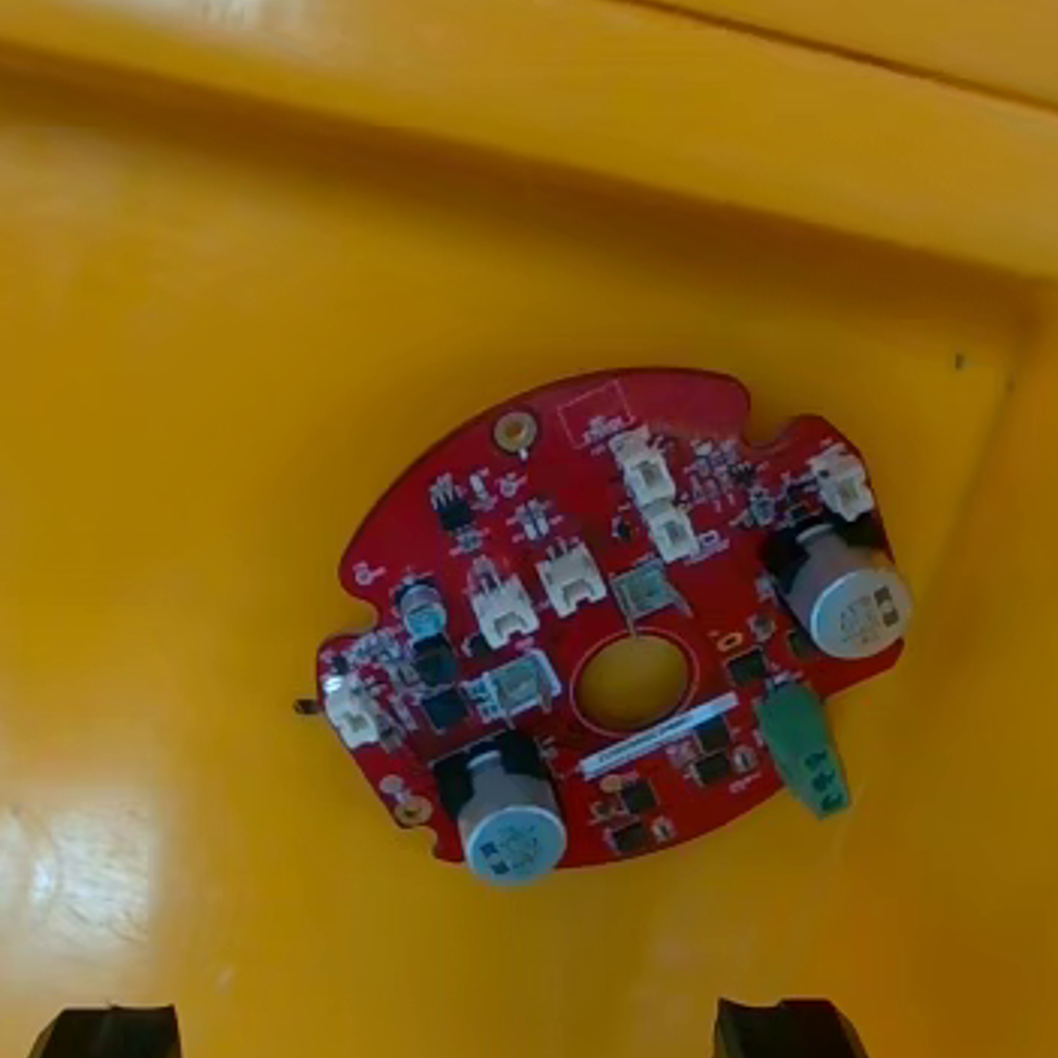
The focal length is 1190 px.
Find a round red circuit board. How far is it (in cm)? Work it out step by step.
Pixel: (625, 619)
Opposite edges: (318, 682), (891, 553)
Size in pixels = sqrt((891 - 318)^2 + (682 - 553)^2) = 587 px
Real size ≈ 8.8 cm
Distance = focal length * real size / size in pixels = 1190 * 8.8 / 587 = 17.8 cm
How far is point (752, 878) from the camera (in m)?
0.214
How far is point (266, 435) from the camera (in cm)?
18.2
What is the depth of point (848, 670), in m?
0.196
